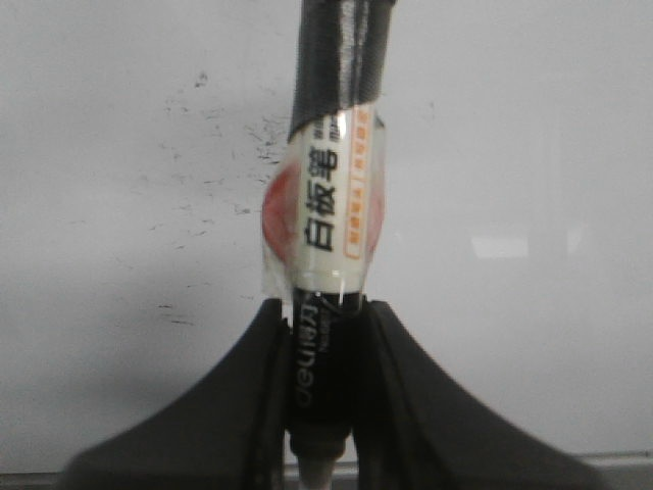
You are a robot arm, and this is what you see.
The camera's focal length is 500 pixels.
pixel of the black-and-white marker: column 329, row 225
